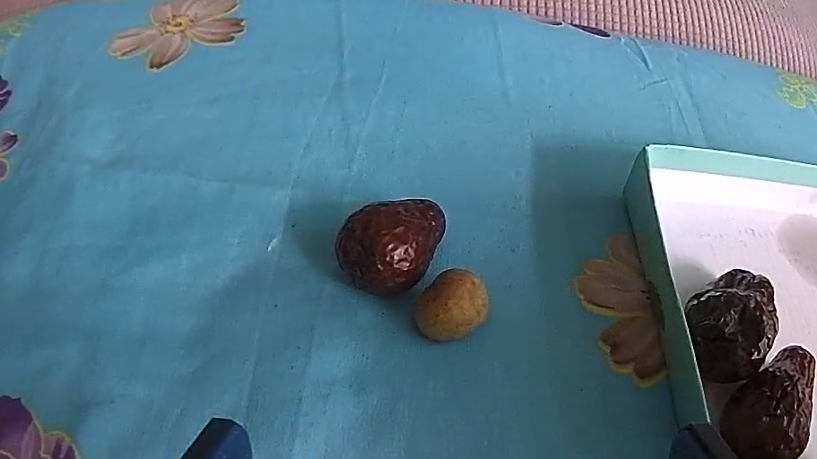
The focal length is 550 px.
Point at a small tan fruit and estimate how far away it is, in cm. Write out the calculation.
Location: (450, 305)
Edges: (423, 336), (480, 279)
Apparent span = √((480 - 423)² + (336 - 279)²) = 81 px
Real span ≈ 2.7 cm
Depth = focal length · real span / apparent span = 550 · 2.7 / 81 = 18.3 cm
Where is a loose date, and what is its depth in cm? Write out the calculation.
Location: (389, 246)
Edges: (363, 291), (408, 198)
Apparent span = √((408 - 363)² + (291 - 198)²) = 103 px
Real span ≈ 3.7 cm
Depth = focal length · real span / apparent span = 550 · 3.7 / 103 = 19.8 cm
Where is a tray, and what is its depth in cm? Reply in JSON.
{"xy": [661, 282], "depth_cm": 19.0}
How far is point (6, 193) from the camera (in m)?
0.200
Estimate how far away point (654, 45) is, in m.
0.328
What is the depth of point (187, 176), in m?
0.218
